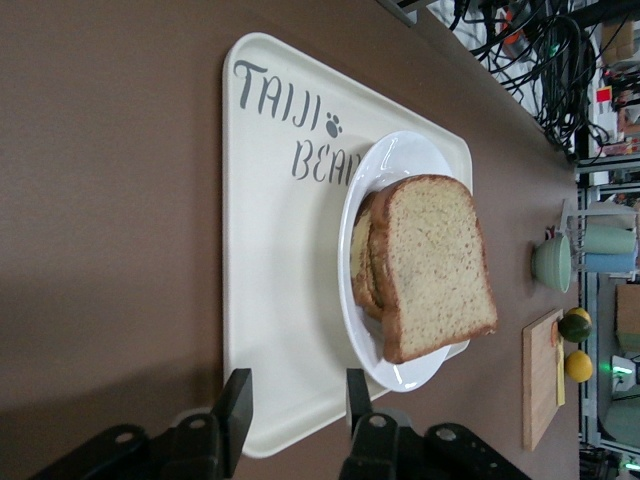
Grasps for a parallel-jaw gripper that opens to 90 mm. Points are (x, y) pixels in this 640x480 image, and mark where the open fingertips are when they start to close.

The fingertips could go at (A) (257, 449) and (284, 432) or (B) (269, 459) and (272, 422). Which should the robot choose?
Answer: B

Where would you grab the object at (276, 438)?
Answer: [[295, 451], [297, 407]]

